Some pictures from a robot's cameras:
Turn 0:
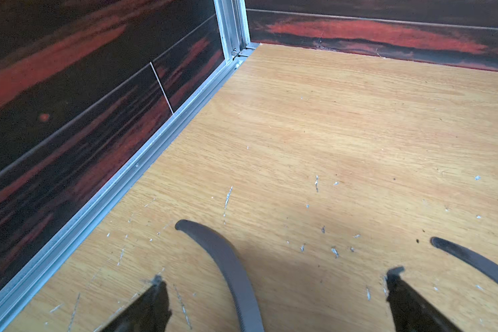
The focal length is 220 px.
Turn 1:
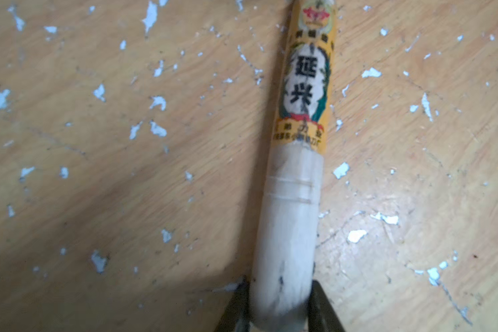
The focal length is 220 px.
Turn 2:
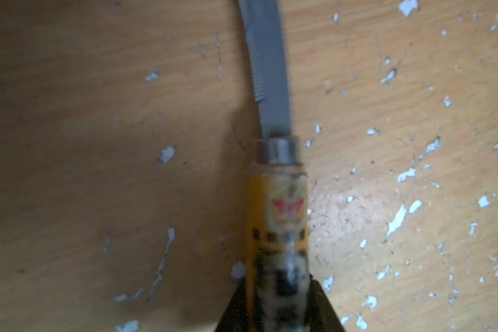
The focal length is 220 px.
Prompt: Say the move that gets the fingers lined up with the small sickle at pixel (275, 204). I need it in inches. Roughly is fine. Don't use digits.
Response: Zero inches to the right and two inches up.

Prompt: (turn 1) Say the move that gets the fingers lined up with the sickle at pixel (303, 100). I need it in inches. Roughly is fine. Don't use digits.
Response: Zero inches to the right and three inches up.

